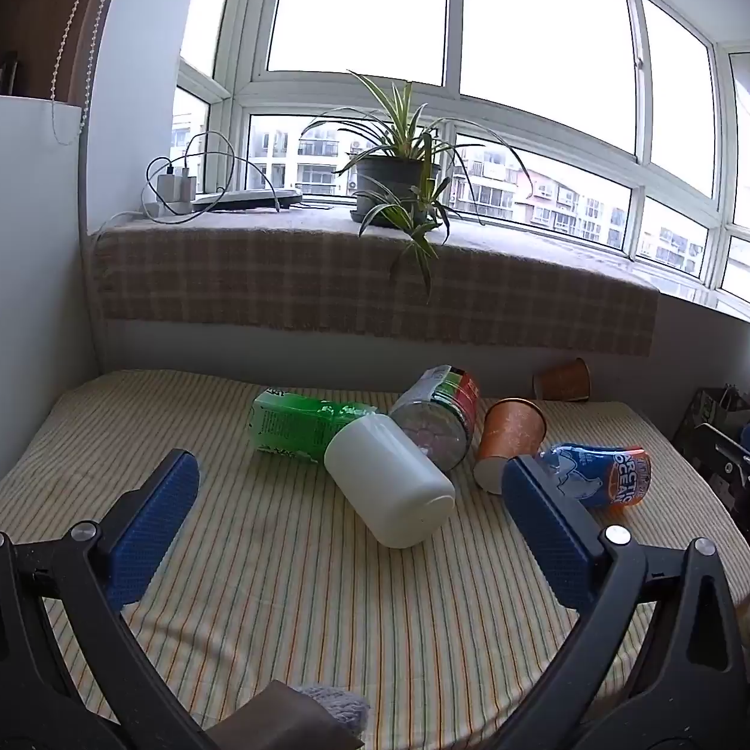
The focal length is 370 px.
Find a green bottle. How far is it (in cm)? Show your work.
Position in the image: (294, 422)
Endpoints: (305, 458), (315, 397)
Size in pixels = sqrt((315 - 305)^2 + (458 - 397)^2) = 62 px
Actual size: about 5.8 cm
Distance from the camera = focal length * actual size / size in pixels = 370 * 5.8 / 62 = 34.6 cm
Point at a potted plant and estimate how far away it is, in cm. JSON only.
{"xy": [396, 179], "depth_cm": 52.8}
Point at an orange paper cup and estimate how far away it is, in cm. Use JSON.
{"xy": [508, 442], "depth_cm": 31.1}
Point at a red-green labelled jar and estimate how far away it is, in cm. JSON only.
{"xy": [438, 415], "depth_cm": 31.2}
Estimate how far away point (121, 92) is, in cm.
40.0
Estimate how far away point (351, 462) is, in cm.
27.9
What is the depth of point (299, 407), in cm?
33.2
